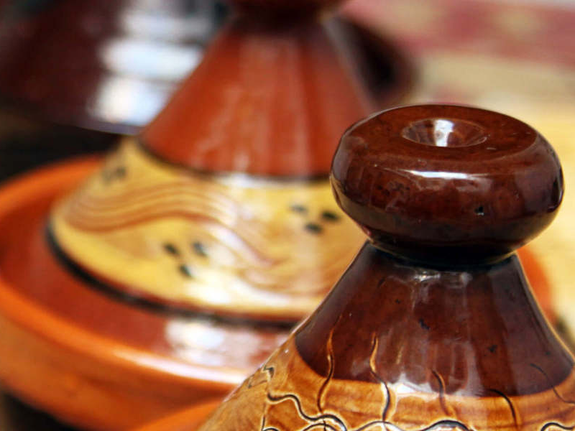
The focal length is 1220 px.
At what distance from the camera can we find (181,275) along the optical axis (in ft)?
1.75

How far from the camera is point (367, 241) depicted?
331mm

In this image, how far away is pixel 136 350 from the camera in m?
0.48

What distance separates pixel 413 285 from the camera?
316 millimetres

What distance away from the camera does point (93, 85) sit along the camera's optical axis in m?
0.76

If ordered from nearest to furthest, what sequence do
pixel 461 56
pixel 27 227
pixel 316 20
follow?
pixel 316 20 < pixel 27 227 < pixel 461 56

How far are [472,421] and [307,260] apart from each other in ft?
0.75

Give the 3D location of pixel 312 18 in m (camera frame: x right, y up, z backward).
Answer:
(0.01, 0.09, -0.55)

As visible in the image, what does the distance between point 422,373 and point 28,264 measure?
0.33 m

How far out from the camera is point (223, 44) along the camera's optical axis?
0.55m

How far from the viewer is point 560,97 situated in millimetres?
1197

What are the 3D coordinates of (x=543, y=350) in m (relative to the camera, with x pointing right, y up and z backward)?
(0.07, -0.04, -0.33)

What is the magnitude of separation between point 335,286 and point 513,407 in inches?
2.3

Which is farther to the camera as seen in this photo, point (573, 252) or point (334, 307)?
point (573, 252)

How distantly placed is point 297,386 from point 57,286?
0.25 metres

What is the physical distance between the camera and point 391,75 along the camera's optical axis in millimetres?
865

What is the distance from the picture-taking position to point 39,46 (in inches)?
30.7

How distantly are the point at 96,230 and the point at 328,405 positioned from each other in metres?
0.27

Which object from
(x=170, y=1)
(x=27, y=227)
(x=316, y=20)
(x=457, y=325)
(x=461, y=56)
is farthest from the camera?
(x=461, y=56)

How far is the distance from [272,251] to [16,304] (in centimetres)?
11

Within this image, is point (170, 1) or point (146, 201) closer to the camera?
point (146, 201)

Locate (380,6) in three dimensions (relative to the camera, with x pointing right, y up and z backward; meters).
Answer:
(0.11, 0.25, -1.49)

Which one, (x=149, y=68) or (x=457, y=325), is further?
(x=149, y=68)
